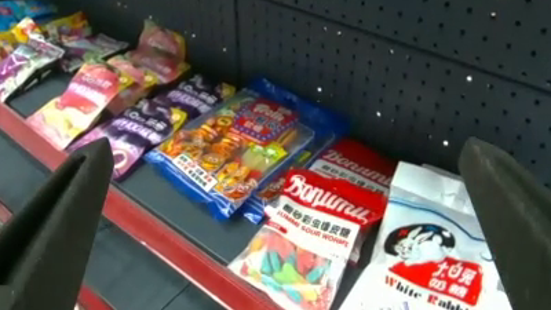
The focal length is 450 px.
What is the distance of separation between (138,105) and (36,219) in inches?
26.54

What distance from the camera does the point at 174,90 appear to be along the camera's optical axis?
2.486 feet

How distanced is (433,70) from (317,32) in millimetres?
163

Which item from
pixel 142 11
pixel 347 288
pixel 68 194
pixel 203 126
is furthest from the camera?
pixel 142 11

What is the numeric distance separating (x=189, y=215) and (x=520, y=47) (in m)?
0.417

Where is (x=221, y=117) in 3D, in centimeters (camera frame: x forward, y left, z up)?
(66.9, 7.9, 5.3)

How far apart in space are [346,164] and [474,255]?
0.198m

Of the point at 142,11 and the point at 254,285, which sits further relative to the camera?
the point at 142,11

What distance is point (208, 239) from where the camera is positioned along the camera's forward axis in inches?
21.67

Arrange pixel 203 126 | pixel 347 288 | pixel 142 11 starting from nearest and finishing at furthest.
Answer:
pixel 347 288, pixel 203 126, pixel 142 11

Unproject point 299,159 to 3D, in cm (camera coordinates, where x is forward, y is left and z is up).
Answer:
(62.6, -3.3, -0.7)

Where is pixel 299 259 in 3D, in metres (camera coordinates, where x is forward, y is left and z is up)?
(0.506, -0.027, -0.117)

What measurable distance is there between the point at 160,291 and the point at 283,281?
522 mm

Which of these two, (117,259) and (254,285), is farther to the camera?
(117,259)

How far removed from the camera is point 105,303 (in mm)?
918

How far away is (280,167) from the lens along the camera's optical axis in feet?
1.989

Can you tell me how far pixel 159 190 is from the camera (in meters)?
0.602

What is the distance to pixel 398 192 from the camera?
0.542 meters

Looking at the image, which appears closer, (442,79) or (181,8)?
(442,79)

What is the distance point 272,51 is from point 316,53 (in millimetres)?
81

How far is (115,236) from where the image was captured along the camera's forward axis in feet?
3.346

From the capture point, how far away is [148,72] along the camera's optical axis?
784mm

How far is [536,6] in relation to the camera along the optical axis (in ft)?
1.515
